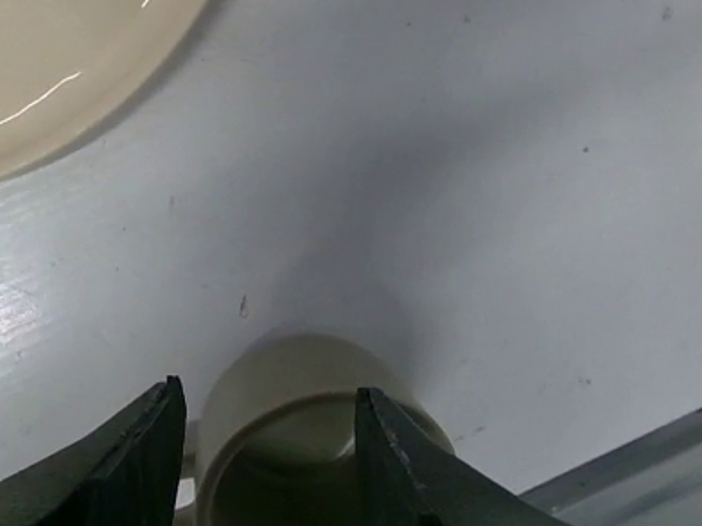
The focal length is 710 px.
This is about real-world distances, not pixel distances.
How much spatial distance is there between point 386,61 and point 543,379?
0.381 ft

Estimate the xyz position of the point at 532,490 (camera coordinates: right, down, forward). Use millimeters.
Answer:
(65, 81, 251)

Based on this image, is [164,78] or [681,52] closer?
[164,78]

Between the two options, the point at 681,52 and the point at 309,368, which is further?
the point at 681,52

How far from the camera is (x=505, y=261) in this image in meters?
0.220

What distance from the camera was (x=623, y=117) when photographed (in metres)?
0.217

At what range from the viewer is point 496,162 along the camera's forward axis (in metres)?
0.210

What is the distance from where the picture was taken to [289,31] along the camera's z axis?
0.605 ft

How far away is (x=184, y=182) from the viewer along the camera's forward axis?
18.8cm

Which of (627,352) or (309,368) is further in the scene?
(627,352)

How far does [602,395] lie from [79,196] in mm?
182

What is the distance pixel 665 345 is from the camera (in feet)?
0.808

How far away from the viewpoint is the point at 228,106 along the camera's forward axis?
0.185m

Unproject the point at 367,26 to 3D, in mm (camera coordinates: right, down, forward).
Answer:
(4, -62, 189)

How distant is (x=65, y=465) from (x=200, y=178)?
0.108 m

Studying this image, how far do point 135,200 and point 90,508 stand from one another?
0.384ft

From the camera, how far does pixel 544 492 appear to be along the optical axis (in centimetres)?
25.2

